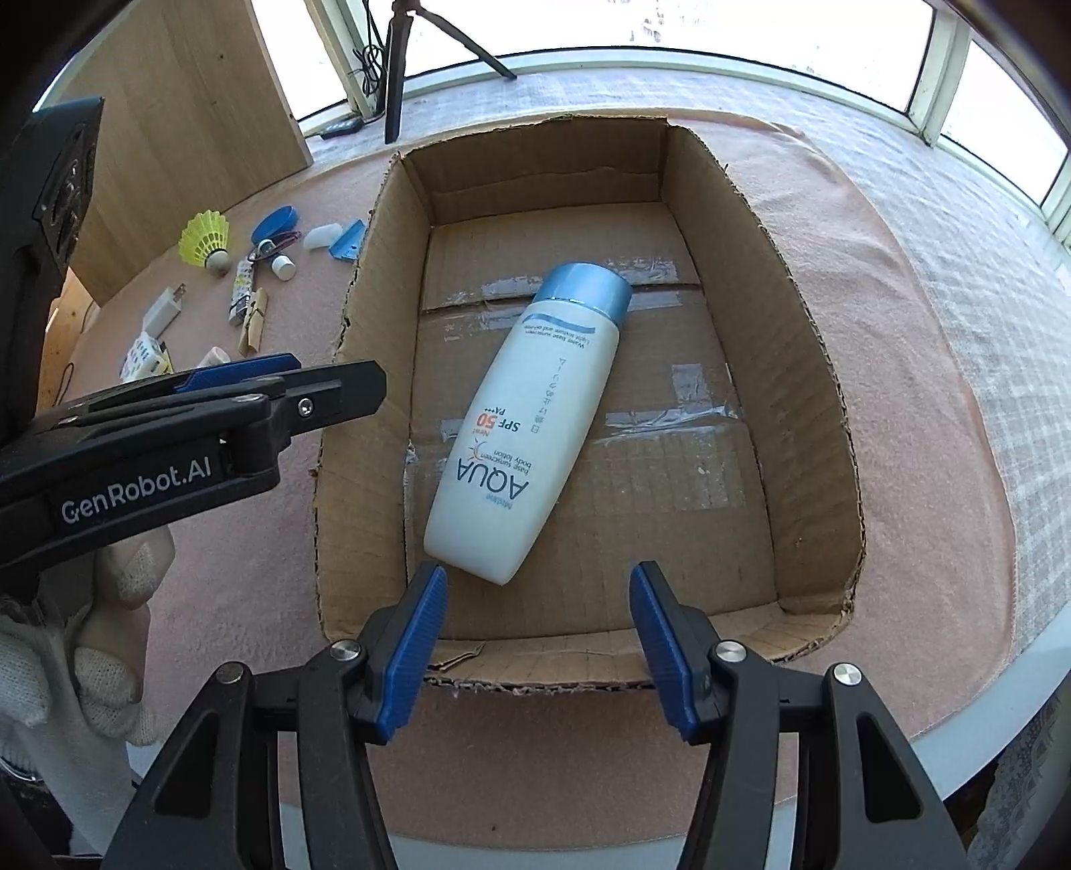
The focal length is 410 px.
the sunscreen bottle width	5 cm
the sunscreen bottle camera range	15 cm
